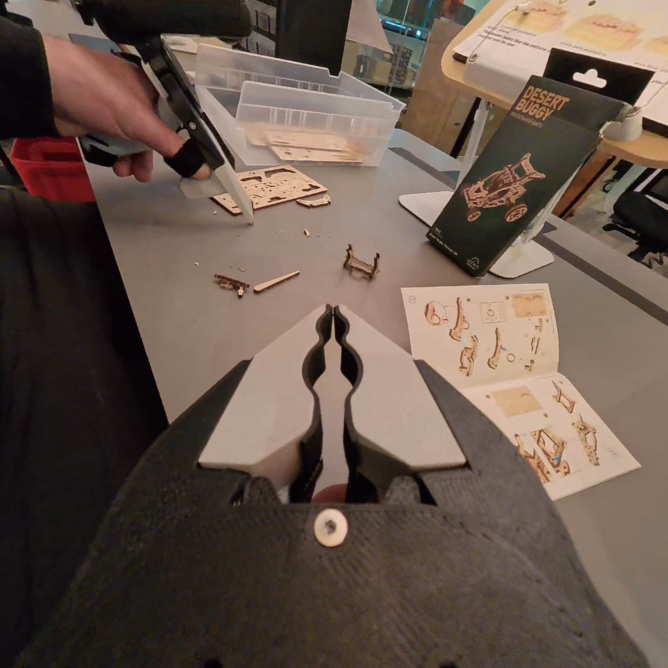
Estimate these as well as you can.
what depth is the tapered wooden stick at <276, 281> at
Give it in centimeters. around 27.0 cm
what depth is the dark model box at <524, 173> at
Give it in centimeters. around 29.3 cm
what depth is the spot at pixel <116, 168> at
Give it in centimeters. around 28.9 cm
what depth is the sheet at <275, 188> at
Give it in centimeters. around 39.6 cm
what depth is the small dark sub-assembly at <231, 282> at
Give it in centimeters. around 25.3 cm
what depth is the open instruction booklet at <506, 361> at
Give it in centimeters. around 24.7 cm
